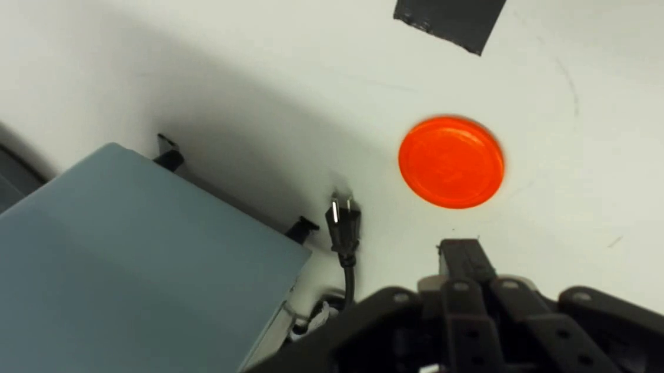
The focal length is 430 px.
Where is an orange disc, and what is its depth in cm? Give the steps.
Location: (451, 163)
Edges: (404, 138), (500, 186)
Apparent size = √((500 - 404)² + (186 - 138)²) = 107 px
True size ≈ 6.7 cm
Distance from the camera = focal length · true size / apparent size = 430 · 6.7 / 107 = 26.9 cm
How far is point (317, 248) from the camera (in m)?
0.369
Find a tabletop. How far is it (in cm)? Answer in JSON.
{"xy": [624, 170], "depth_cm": 24.0}
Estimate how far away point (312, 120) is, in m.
0.289
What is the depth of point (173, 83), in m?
0.309
